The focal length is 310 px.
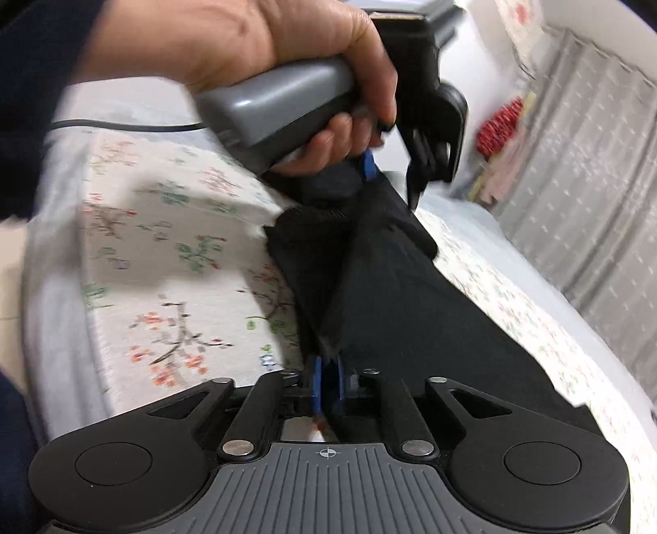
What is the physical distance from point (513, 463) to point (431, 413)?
3.1 centimetres

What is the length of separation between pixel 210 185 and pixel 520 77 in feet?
8.206

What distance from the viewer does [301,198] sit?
281mm

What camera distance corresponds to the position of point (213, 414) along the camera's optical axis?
0.068 m

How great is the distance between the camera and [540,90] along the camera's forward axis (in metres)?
1.591

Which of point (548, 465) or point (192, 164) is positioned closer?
point (548, 465)

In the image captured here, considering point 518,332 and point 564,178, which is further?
point 564,178

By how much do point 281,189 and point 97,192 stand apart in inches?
6.80

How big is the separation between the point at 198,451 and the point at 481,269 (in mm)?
450

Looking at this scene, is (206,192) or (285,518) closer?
(285,518)

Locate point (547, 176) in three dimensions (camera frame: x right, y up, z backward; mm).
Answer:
(1507, 761, -1653)

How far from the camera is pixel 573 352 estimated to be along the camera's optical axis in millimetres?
349

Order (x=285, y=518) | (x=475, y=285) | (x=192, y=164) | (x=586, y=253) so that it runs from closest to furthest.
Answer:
(x=285, y=518) < (x=192, y=164) < (x=475, y=285) < (x=586, y=253)

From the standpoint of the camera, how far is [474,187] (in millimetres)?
1995

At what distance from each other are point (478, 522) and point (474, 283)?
0.346 metres

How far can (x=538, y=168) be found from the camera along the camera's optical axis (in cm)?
169.0

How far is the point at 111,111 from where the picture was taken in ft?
0.783

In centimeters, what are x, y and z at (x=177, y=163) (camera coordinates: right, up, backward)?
(-13.0, 10.4, -22.5)

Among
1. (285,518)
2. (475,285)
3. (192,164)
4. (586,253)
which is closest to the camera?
(285,518)

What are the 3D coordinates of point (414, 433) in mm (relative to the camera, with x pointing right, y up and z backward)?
(18, -33, -61)

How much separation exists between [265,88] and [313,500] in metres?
0.143

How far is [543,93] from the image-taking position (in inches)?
62.46

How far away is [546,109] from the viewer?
1.590 metres
